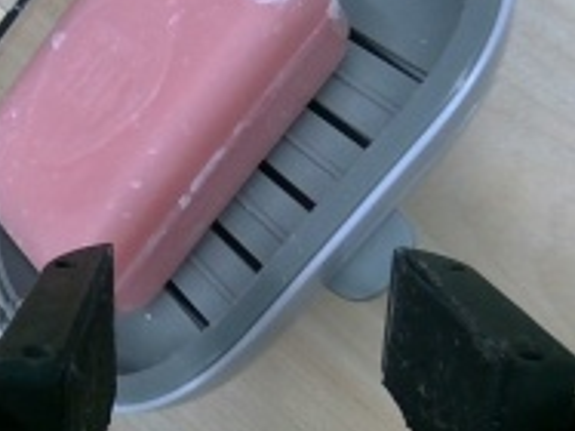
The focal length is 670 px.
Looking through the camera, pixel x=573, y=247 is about 7.1 inches away.
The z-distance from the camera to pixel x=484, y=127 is 7.1 inches.
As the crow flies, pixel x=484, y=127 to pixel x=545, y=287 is 1.7 inches.
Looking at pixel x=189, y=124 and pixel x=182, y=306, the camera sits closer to pixel x=189, y=124.
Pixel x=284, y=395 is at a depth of 7.2 inches.
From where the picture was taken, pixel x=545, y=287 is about 7.1 inches away.
